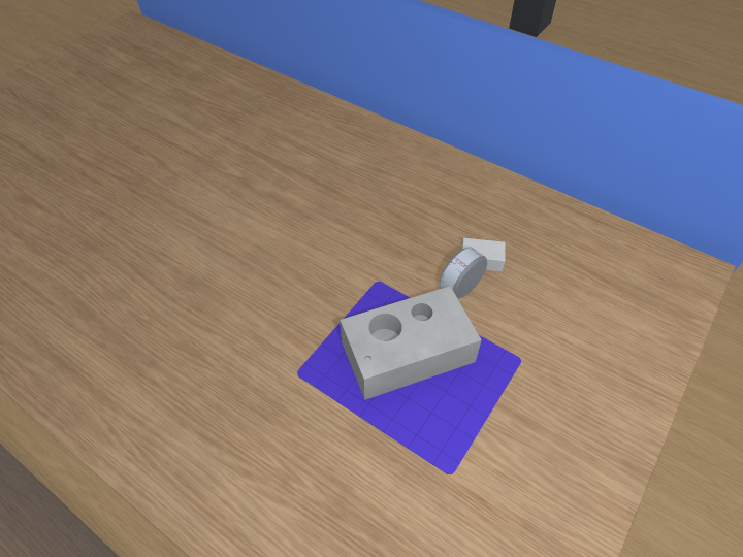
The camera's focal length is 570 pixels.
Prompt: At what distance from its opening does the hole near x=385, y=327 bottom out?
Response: 1.7 inches

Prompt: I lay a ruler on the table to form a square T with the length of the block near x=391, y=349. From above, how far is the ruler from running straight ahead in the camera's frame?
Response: 20°

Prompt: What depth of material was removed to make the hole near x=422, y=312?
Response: 1.2 inches

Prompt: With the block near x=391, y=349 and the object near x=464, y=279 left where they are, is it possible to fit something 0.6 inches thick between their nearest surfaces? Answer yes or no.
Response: No

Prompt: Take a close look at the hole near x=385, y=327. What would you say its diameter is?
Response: 1.9 inches

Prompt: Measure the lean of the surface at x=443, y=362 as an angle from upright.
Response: 0°

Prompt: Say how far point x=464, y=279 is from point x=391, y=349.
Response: 7.0 inches

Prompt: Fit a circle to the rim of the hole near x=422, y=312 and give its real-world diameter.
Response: 1.3 inches

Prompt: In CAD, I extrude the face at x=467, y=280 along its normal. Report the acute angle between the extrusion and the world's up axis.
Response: 89°

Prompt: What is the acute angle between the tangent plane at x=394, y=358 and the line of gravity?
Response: 90°

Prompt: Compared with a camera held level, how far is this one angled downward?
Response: 52°

